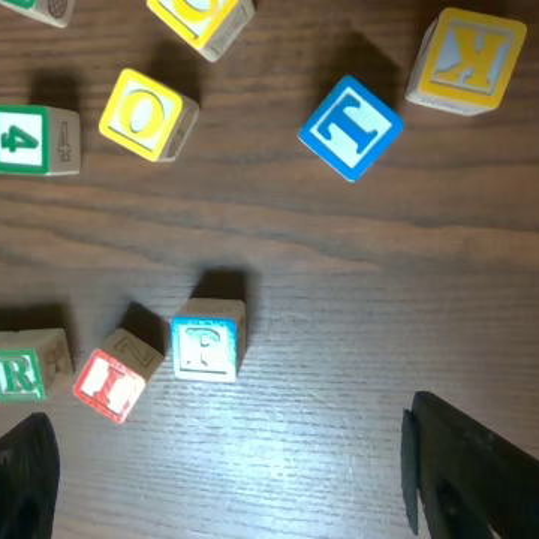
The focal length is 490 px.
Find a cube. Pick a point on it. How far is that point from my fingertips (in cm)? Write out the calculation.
Where the fingertips would meet: at (217, 445), depth ≈ 9.5 cm
Cube: at (148, 120), depth ≈ 20.4 cm
Forward = object depth − fingertip depth = 20.4 − 9.5 = 10.9 cm
Right of the fingertips ≈ -2.9 cm
Down from the fingertips ≈ -9.6 cm
Total distance = √(forward² + right² + down²) = √(10.9² + (-2.9)² + (-9.6)²) = 14.8 cm
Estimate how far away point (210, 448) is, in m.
0.266
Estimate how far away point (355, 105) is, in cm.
18.7
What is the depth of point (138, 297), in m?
0.255
